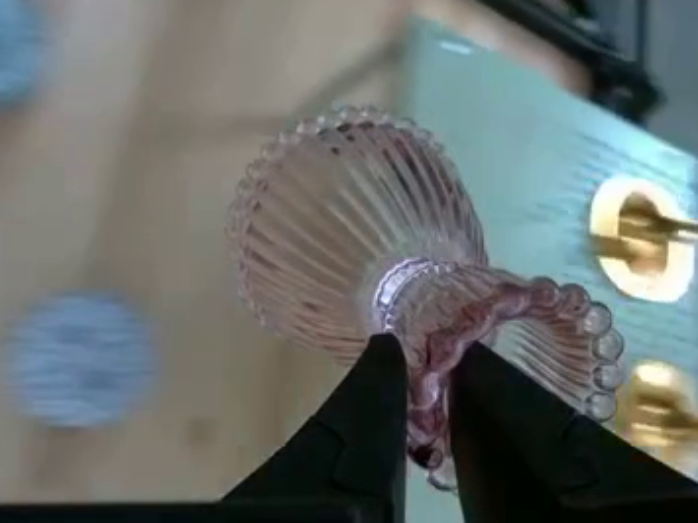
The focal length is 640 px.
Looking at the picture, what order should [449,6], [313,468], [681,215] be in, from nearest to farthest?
[313,468], [681,215], [449,6]

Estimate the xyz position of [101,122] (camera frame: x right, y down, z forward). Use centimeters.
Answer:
(-13.6, -7.6, 35.9)

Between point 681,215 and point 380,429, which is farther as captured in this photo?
point 681,215

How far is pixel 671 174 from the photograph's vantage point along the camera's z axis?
15.06 inches

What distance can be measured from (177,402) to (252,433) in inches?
1.84

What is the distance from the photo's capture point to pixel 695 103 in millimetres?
2148

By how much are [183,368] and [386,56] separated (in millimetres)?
262

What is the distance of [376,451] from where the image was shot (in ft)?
0.221

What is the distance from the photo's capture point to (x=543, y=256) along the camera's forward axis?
0.315m

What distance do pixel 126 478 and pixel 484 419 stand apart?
0.298 m

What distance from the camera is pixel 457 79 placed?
1.017 ft

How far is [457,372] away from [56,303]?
0.819 feet

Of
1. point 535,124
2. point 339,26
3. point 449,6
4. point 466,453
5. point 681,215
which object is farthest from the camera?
point 449,6

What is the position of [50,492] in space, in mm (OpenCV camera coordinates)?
(-144, 112, 314)

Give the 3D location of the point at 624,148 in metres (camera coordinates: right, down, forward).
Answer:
(0.160, -0.066, 0.364)

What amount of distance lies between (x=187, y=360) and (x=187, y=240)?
68mm

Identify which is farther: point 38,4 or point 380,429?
point 38,4

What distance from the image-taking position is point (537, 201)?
0.321 metres

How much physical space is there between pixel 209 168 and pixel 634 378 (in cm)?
26.5

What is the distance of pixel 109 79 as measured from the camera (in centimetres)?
36.5

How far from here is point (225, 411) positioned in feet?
1.190

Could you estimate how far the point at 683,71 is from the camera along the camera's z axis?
2154mm

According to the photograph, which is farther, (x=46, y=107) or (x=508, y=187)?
(x=46, y=107)
